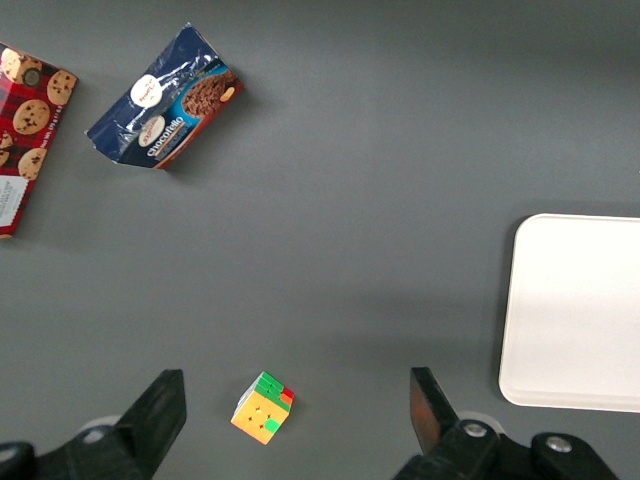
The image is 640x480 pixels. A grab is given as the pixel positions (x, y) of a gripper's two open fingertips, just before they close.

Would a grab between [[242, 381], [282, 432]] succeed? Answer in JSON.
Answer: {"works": true}

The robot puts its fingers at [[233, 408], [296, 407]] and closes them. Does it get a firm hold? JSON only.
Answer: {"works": true}

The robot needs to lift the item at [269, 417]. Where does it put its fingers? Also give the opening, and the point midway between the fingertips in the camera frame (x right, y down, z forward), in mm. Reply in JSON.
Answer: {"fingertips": [[239, 389], [287, 421]], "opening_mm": 73, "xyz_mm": [-74, 202, 488]}

